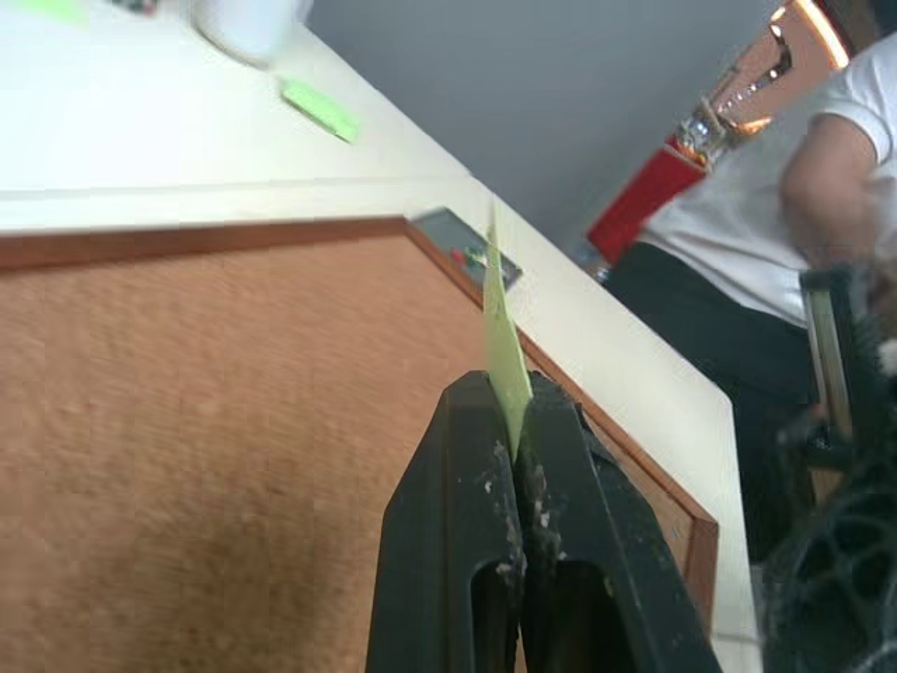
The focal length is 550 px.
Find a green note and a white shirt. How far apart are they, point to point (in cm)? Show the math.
Green note: at (323, 108), depth ≈ 50.2 cm
White shirt: at (723, 227), depth ≈ 86.6 cm
Offset in the image plane ≈ 55.2 cm
Depth offset = 86.6 − 50.2 = 36.4 cm
Straight-line distance = √(offset in the image plane² + depth offset²) = √(55.2² + 36.4²) = 66.1 cm
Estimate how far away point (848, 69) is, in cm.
78.4
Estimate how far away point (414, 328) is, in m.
0.296
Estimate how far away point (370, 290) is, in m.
0.297
